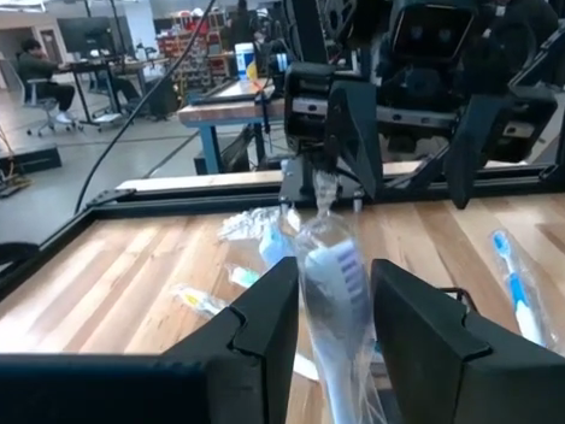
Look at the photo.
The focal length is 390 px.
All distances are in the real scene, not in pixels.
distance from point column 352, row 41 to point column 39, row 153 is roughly 4.44 meters
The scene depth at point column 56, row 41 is 4.62 meters.
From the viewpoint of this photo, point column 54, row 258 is 0.54 meters away.
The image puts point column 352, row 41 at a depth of 0.37 meters.
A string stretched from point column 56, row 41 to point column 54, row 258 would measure 5.11 meters.
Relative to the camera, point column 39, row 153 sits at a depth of 4.01 meters.
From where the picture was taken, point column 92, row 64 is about 4.67 meters away.
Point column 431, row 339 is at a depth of 0.07 meters.
